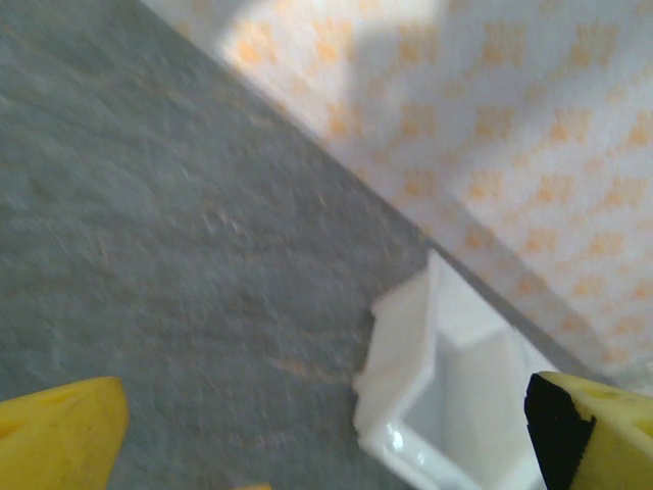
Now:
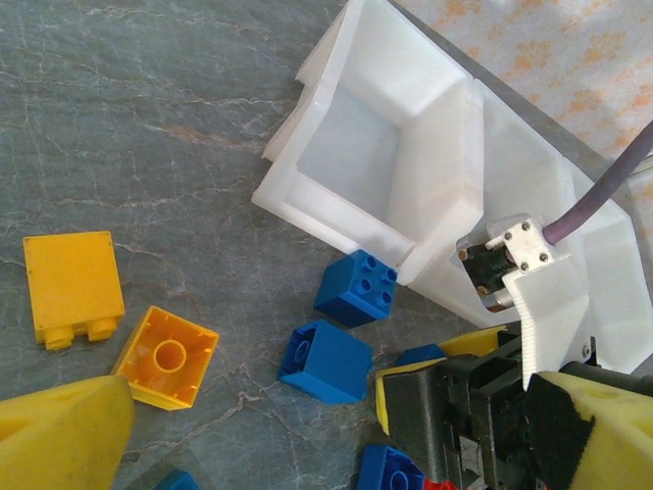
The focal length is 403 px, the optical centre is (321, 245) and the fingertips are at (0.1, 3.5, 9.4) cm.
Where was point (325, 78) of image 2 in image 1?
[427, 346]
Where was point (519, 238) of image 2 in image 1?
out of view
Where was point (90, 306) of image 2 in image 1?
out of view
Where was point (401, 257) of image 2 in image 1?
out of view
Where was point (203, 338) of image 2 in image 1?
out of view
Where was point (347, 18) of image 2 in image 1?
[432, 288]
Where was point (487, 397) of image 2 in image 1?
out of view
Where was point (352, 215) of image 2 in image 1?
[437, 460]
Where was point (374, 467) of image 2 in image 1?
out of view
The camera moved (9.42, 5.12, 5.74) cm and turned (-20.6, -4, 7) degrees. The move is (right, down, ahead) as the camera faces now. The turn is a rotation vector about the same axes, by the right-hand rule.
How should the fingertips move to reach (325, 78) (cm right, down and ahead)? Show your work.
Same point in image 1: (427, 346)
Lens distortion: small
Corrected for the turn = (427, 346) rotated by (20.6, 4, -7) degrees = (458, 184)
Parallax in x = 458 - 325 = 133 px
Pixels from centre = 458 - 321 = 137 px
Depth = (focal length * move right - pixels from centre * move ahead) / parallax = (403 * 9.42 - 137 * 5.74) / 133 = (3796.26 - 786.38) / 133 = 3009.88 / 133 = 22.6 cm
Right of the camera ~ 0.3 cm
Down from the camera ~ -9.5 cm
Offset = (right, down, depth) - fingertips = (0.3, -9.5, 22.6) - (0.1, 3.5, 9.4) = (0.2, -13.0, 13.2) cm
Between the fingers? no
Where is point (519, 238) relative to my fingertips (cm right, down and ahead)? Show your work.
Same point in image 1: out of view, so can't triangulate
Depth ~ 17.6 cm
Right of the camera = (x - centre x) * depth / focal length = (519 - 321) * 17.6 / 403 = 8.6 cm
Down from the camera = (y - centre y) * depth / focal length = (238 - 245) * 17.6 / 403 = -0.3 cm
Offset = (right, down, depth) - fingertips = (8.6, -0.3, 17.6) - (0.1, 3.5, 9.4) = (8.5, -3.8, 8.2) cm
Between the fingers? no
